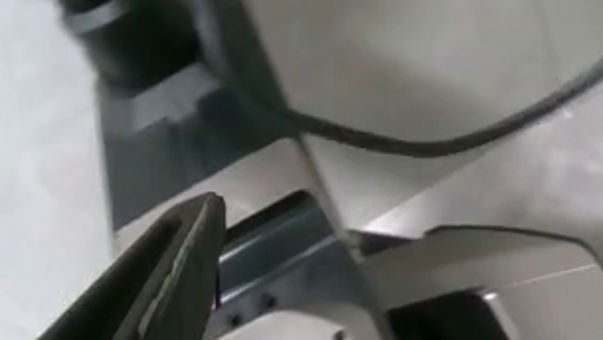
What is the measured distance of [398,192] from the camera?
95.5 centimetres

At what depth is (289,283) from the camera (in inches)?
16.02

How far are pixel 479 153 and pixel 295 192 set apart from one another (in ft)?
1.91

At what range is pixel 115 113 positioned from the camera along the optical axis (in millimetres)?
581

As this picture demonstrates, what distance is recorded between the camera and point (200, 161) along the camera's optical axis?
50.3 centimetres

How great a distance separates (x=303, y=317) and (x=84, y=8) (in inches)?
10.85

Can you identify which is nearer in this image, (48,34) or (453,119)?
(48,34)

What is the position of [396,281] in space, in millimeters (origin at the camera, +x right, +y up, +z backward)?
(103, -121, -680)

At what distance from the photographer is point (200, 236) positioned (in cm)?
12.3

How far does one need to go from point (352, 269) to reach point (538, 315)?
29.5 cm

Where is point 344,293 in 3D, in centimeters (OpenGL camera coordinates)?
(2.7, -7.5, -38.5)

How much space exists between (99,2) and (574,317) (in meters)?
0.48

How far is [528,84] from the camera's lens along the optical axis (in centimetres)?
85.0

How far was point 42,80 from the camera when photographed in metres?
0.63

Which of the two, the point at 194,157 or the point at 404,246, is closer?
the point at 194,157

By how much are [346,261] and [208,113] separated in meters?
0.20

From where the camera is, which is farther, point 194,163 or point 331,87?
point 331,87

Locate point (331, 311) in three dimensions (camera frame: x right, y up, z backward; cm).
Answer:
(1.8, -8.3, -37.5)

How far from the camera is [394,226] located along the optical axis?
98.0 cm

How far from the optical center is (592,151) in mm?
841

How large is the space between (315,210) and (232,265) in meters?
0.06
